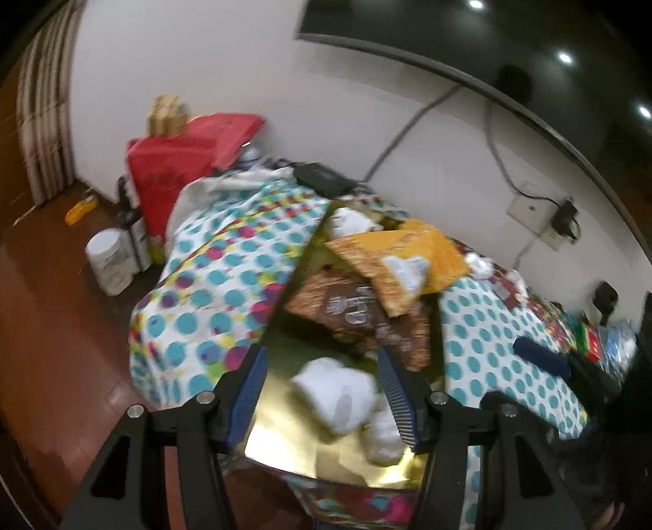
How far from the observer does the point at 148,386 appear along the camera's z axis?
10.65 inches

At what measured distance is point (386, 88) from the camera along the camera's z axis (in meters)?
0.367

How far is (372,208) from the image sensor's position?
476mm

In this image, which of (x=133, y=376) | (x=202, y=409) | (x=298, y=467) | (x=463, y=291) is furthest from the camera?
(x=463, y=291)

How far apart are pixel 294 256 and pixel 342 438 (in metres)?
0.223

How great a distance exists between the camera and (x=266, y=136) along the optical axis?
52.9 cm

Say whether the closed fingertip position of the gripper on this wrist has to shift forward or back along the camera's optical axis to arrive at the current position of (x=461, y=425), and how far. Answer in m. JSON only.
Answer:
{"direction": "back", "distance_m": 0.072}

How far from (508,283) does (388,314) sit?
0.328 m

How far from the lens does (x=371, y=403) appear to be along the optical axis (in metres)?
0.166

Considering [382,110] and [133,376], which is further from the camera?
[382,110]

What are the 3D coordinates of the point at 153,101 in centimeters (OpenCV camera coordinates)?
(-60.5, -64.7, 56.4)

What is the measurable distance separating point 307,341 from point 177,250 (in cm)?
22.7

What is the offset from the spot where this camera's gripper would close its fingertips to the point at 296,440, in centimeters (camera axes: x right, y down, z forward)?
(-2.0, 9.1, 3.8)

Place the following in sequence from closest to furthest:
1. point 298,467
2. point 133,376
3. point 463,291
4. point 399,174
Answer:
point 298,467 < point 133,376 < point 463,291 < point 399,174

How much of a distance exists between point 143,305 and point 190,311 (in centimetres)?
5.8

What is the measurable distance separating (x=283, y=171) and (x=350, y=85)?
232 mm

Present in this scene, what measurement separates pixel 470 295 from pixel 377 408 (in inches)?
11.27

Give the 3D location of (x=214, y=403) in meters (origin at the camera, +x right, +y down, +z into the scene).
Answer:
(-0.036, 0.041, 0.070)

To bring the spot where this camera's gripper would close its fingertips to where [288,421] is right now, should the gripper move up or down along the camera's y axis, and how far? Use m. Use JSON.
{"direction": "down", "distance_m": 0.078}

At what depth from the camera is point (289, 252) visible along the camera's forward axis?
325 millimetres

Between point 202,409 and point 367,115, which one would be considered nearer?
point 202,409

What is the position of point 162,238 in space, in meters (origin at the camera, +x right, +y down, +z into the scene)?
(-0.294, -0.079, 0.389)

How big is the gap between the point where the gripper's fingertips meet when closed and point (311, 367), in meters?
0.048

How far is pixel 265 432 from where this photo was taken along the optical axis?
16.7 centimetres

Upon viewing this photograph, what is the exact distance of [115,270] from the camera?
34.5 cm

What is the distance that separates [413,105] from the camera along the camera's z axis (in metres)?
0.368

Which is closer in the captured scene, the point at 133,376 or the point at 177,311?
the point at 177,311
